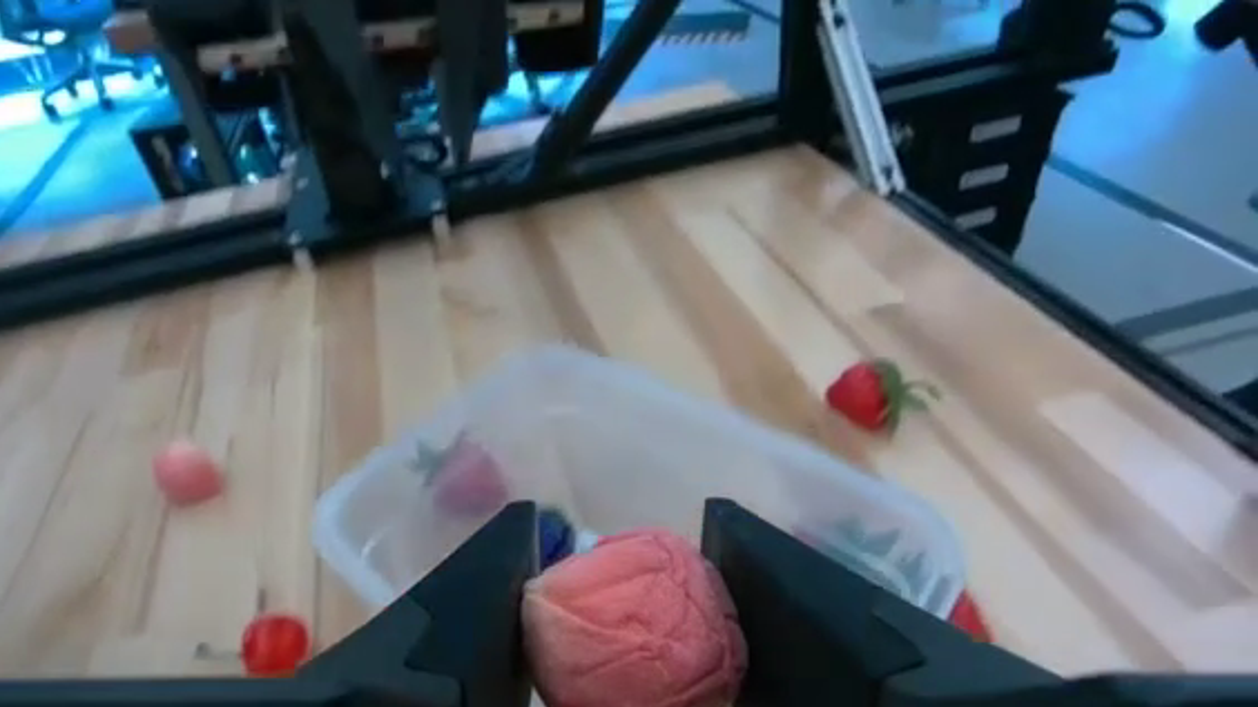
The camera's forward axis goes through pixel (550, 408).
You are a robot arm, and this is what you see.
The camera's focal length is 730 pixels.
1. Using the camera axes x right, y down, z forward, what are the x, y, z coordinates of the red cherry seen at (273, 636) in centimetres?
(-10.8, 8.8, 28.0)
